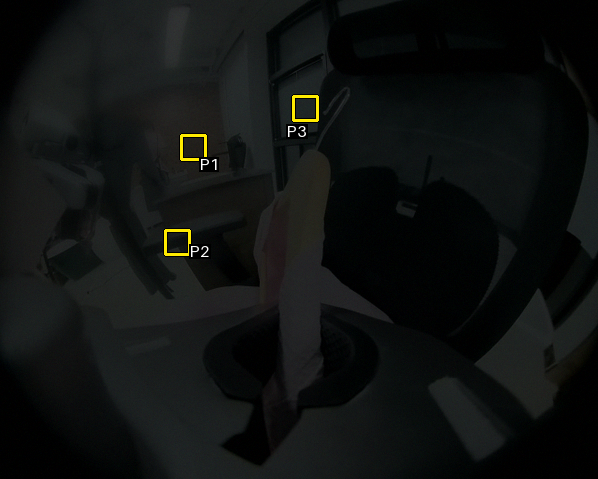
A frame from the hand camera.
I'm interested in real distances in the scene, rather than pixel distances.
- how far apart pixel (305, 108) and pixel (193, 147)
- They're about 221 centimeters apart.
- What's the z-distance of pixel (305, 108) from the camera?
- Maybe 117 centimeters.
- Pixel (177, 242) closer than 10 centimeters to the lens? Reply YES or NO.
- NO
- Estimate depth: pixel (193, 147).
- Its depth is about 201 centimeters.
